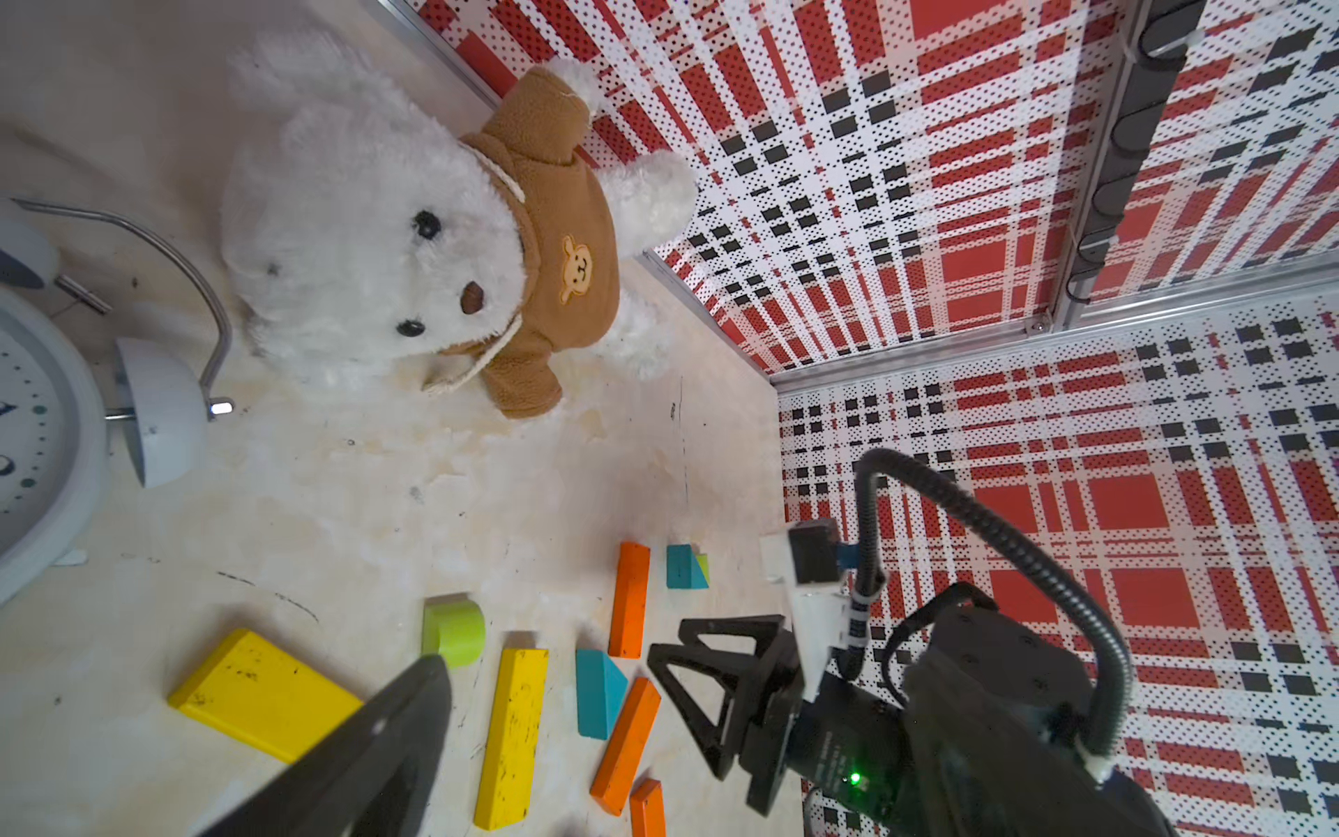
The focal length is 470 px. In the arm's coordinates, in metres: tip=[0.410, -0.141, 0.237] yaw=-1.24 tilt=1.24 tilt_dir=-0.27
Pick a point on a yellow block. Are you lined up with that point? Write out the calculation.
Yellow block: at (253, 692)
Going straight down, the gripper lands at: (253, 664)
Offset right in the image ~ 0.003 m
Offset up in the image ~ -0.010 m
Image right, in the arm's axes = (cos(yaw), sin(yaw)) = (cos(-1.24), sin(-1.24)) = (0.325, -0.946)
Image up, in the arm's axes = (-sin(yaw), cos(yaw)) = (0.946, 0.325)
Move = offset right * image right + offset up * image up = 0.003 * (0.325, -0.946) + (-0.010) * (0.946, 0.325) = (-0.008, -0.006) m
Goal = tip + move = (0.410, -0.141) + (-0.008, -0.006) = (0.402, -0.147) m
Length of the move = sqrt((-0.008)**2 + (-0.006)**2) = 0.010 m
Lined up (within 0.02 m)? 0.010 < 0.02, so yes
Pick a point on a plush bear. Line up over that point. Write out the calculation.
Plush bear: at (406, 239)
Going straight down, the gripper lands at: (253, 664)
Offset right in the image ~ -0.020 m (measured in the arm's xy plane; from this camera angle, the point appears right of the landing spot)
Offset up in the image ~ 0.154 m
Image right, in the arm's axes = (cos(yaw), sin(yaw)) = (cos(-1.24), sin(-1.24)) = (0.325, -0.946)
Image up, in the arm's axes = (-sin(yaw), cos(yaw)) = (0.946, 0.325)
Move = offset right * image right + offset up * image up = -0.020 * (0.325, -0.946) + 0.154 * (0.946, 0.325) = (0.139, 0.069) m
Goal = tip + move = (0.410, -0.141) + (0.139, 0.069) = (0.549, -0.072) m
Length of the move = sqrt(0.139**2 + 0.069**2) = 0.155 m
Lined up to begin with (within 0.02 m)? 0.155 >= 0.02, so no
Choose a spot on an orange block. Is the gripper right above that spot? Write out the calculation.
Orange block: at (634, 556)
Going straight down, the gripper lands at: (253, 664)
Offset right in the image ~ 0.260 m
Offset up in the image ~ 0.074 m
Image right, in the arm's axes = (cos(yaw), sin(yaw)) = (cos(-1.24), sin(-1.24)) = (0.325, -0.946)
Image up, in the arm's axes = (-sin(yaw), cos(yaw)) = (0.946, 0.325)
Move = offset right * image right + offset up * image up = 0.260 * (0.325, -0.946) + 0.074 * (0.946, 0.325) = (0.155, -0.222) m
Goal = tip + move = (0.410, -0.141) + (0.155, -0.222) = (0.565, -0.363) m
Length of the move = sqrt(0.155**2 + (-0.222)**2) = 0.271 m
Lined up (within 0.02 m)? 0.271 >= 0.02, so no
